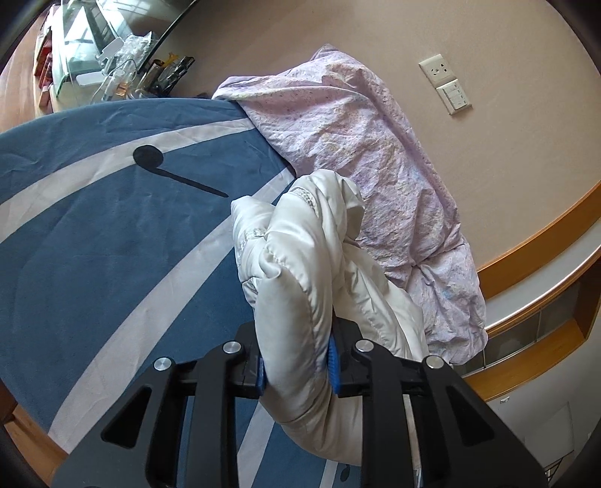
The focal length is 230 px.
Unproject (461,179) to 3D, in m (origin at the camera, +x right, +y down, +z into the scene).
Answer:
(0.470, -0.189, 0.535)

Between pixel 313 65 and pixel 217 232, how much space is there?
443mm

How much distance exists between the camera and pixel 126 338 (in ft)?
0.369

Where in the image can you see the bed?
(94, 244)

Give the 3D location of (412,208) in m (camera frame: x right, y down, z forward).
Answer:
(0.250, -0.078, 0.465)

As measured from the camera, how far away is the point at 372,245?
48.3 cm

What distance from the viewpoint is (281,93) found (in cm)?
38.1

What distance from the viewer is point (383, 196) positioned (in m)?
0.449

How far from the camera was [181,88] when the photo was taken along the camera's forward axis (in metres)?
0.591

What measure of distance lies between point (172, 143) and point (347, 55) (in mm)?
480

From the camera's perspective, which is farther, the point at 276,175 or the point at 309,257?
the point at 276,175

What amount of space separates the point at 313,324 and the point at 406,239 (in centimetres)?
45.7

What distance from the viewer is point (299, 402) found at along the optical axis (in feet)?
0.256

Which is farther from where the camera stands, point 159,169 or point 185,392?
point 159,169

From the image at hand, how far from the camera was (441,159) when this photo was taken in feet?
1.742

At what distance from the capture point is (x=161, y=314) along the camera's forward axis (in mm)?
144

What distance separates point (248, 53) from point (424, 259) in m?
0.805

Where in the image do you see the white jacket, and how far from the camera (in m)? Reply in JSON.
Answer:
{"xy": [301, 263], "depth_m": 0.086}

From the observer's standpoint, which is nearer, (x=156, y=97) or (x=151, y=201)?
(x=151, y=201)
